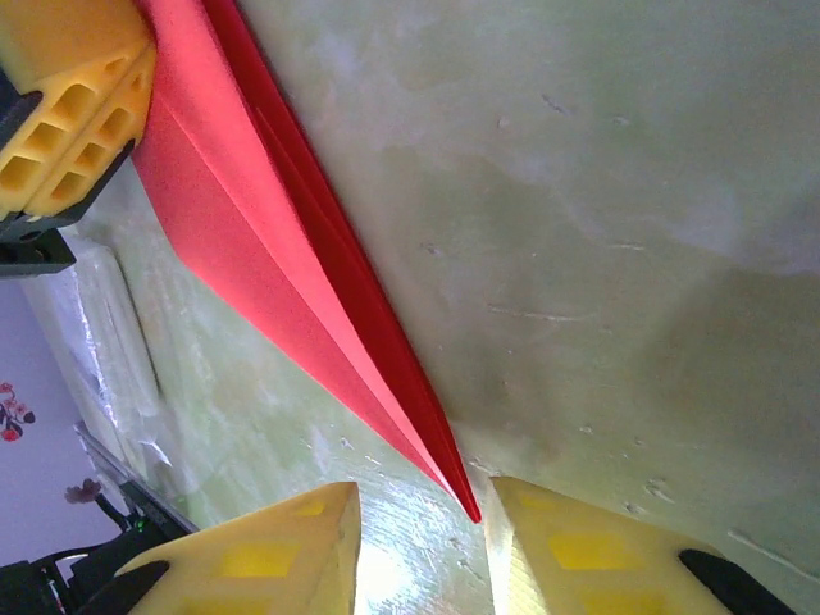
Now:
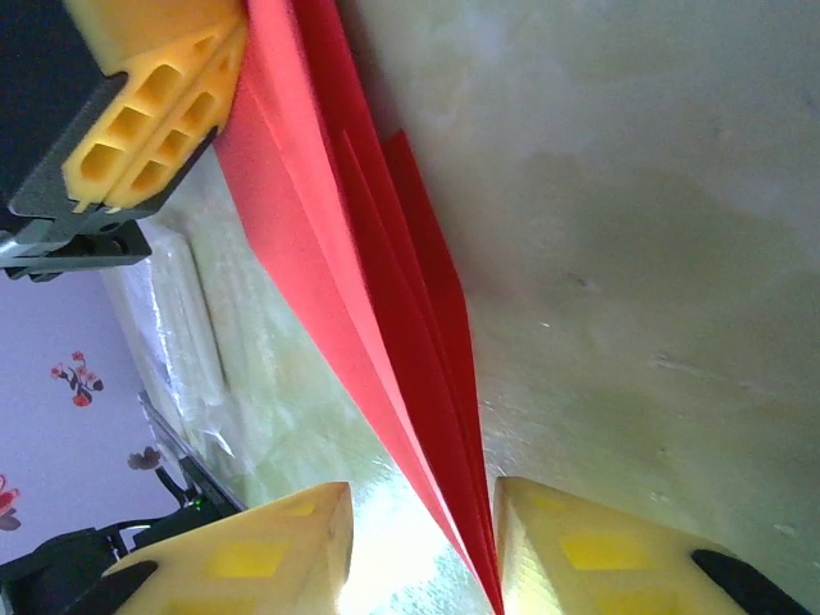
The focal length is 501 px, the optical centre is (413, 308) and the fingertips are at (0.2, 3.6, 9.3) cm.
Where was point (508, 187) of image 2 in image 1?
[372, 176]
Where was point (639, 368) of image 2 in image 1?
[477, 316]
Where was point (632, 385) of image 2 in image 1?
[475, 331]
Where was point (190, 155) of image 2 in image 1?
[108, 166]
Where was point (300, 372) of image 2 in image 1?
[232, 373]
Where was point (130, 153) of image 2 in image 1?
[47, 164]
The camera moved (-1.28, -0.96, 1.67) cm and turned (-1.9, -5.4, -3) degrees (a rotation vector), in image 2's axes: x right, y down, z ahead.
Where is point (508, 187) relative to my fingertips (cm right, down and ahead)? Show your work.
In image 1: (372, 176)
Lens distortion: small
Without the rotation = (372, 176) rotated by (1.9, 5.4, 3) degrees = (427, 158)
Disparity in x = 427 - 508 = -81 px
Pixels from centre = 427 - 413 = 14 px
Depth = (focal length * move right - pixels from centre * move ahead) / disparity = (501 * (-1.28) - 14 * 1.67) / (-81) = (-641.28 - 23.38) / (-81) = -664.66 / (-81) = 8.2 cm
Right of the camera = (x - centre x) * depth / focal length = (508 - 413) * 8.2 / 501 = 1.6 cm
Down from the camera = (y - centre y) * depth / focal length = (187 - 308) * 8.2 / 501 = -2.0 cm
From the fingertips = (right, down, depth) - fingertips = (1.6, -2.0, 8.2) - (0.2, 3.6, 9.3) = (1.4, -5.6, -1.1) cm
Between the fingers? no
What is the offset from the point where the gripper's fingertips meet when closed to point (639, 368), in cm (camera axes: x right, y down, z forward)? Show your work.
In image 1: (477, 316)
Lens distortion: small
Without the rotation = (477, 316) rotated by (1.9, 5.4, 3) degrees = (526, 304)
Disparity in x = 526 - 639 = -113 px
Pixels from centre = 526 - 413 = 113 px
Depth = (focal length * move right - pixels from centre * move ahead) / disparity = (501 * (-1.28) - 113 * 1.67) / (-113) = (-641.28 - 188.71) / (-113) = -829.99 / (-113) = 7.3 cm
Right of the camera = (x - centre x) * depth / focal length = (639 - 413) * 7.3 / 501 = 3.3 cm
Down from the camera = (y - centre y) * depth / focal length = (368 - 308) * 7.3 / 501 = 0.9 cm
From the fingertips = (right, down, depth) - fingertips = (3.3, 0.9, 7.3) - (0.2, 3.6, 9.3) = (3.1, -2.7, -2.0) cm
Between the fingers? no
